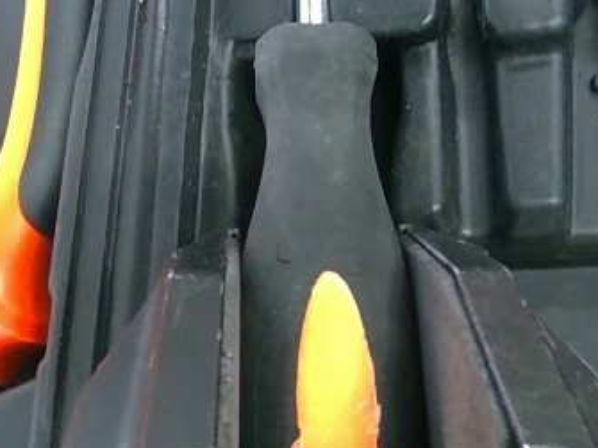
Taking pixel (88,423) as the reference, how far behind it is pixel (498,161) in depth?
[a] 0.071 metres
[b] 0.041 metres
[b] 0.041 metres
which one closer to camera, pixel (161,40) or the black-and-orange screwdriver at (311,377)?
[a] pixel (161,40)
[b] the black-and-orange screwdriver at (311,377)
[b] the black-and-orange screwdriver at (311,377)
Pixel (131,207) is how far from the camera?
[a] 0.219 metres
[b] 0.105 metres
[b] 0.105 metres
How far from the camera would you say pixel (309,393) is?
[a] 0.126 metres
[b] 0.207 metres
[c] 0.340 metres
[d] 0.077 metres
[d] 0.077 metres
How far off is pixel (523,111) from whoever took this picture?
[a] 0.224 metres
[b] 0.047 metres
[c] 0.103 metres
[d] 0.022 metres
[c] 0.103 metres
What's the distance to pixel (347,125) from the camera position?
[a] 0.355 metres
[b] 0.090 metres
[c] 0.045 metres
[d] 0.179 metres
[b] 0.090 metres
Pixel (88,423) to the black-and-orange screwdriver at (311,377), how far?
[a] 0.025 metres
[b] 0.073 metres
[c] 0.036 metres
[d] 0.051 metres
[a] 0.025 metres
